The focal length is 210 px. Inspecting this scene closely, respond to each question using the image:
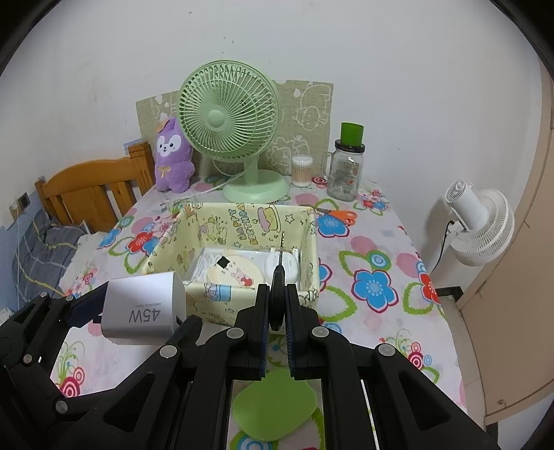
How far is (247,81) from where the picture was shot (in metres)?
0.288

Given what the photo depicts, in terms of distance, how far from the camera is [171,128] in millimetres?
498

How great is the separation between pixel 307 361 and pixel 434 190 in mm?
808

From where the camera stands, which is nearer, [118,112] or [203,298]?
[203,298]

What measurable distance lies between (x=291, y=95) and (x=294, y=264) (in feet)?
1.498

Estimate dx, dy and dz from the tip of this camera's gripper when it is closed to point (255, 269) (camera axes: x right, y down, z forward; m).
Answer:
(-0.027, 0.006, 0.151)

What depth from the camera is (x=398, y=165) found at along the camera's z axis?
1.870 ft

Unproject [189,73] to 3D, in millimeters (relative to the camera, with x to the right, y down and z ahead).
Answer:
(-240, -459, 429)

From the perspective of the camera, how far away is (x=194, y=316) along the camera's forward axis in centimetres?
11.9

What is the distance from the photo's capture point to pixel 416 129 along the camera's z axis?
1.591 feet

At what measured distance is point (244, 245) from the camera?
34.8 centimetres

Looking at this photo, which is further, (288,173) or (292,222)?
(288,173)

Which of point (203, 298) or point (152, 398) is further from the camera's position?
point (203, 298)

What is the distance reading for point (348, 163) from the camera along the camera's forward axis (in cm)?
44.3

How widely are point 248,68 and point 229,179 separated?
319 millimetres

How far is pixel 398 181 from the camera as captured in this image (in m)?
0.604

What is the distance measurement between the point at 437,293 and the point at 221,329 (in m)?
1.371

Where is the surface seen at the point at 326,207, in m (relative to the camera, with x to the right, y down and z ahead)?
(0.119, -0.070, 0.484)

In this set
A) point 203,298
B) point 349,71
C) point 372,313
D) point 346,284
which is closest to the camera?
point 203,298

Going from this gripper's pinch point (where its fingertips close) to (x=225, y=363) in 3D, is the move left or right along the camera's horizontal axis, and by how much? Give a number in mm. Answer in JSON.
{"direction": "left", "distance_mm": 18}

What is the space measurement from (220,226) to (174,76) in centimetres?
49.9

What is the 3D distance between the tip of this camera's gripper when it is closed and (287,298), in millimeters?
26

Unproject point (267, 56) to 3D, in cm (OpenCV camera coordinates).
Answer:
(-2.2, -46.6, 40.5)

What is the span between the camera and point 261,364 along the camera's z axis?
0.067m

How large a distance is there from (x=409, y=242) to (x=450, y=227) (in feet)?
1.038

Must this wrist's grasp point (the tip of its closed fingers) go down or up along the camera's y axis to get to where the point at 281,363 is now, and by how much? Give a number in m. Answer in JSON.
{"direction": "down", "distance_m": 0.116}

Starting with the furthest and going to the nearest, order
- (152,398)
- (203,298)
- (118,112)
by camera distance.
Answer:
(118,112)
(203,298)
(152,398)
